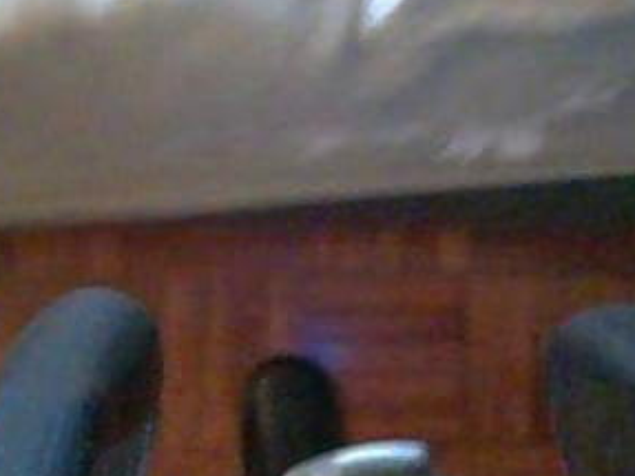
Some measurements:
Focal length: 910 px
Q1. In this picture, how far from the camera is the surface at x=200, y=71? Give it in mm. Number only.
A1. 271

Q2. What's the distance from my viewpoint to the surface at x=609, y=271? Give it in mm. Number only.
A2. 678

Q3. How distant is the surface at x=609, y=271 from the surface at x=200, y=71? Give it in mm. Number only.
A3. 487

